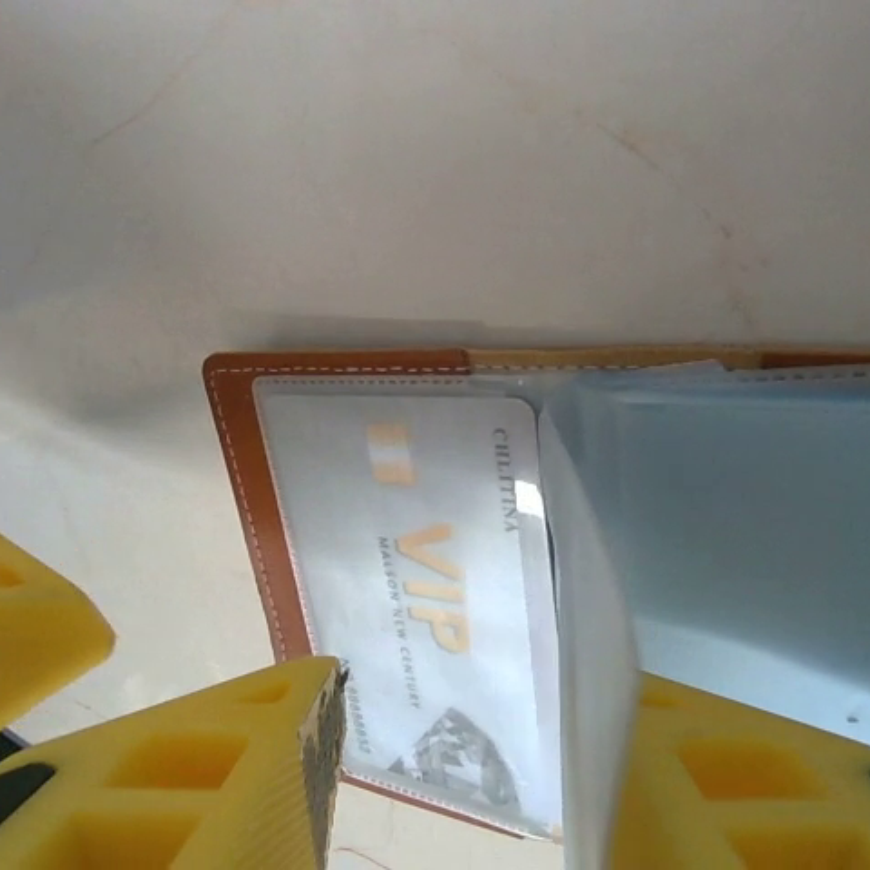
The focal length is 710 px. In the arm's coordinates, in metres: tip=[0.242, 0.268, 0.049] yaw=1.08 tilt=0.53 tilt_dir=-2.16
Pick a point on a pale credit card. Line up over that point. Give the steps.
Pale credit card: at (408, 493)
Going straight down, the gripper lands at: (546, 580)
Gap right in the image ≈ -0.028 m
Gap up in the image ≈ 0.009 m
Image right, in the arm's axes = (cos(yaw), sin(yaw)) = (cos(1.08), sin(1.08)) = (0.471, 0.882)
Image up, in the arm's axes = (-sin(yaw), cos(yaw)) = (-0.882, 0.471)
Move = gap right × image right + gap up × image up = -0.028 × (0.471, 0.882) + 0.009 × (-0.882, 0.471) = (-0.021, -0.020) m
Goal = tip + move = (0.242, 0.268) + (-0.021, -0.020) = (0.221, 0.248) m
Length of the move = √((-0.021)² + (-0.020)²) = 0.029 m
Lined up before the move (within 0.02 m)? 0.029 ≥ 0.02, so no
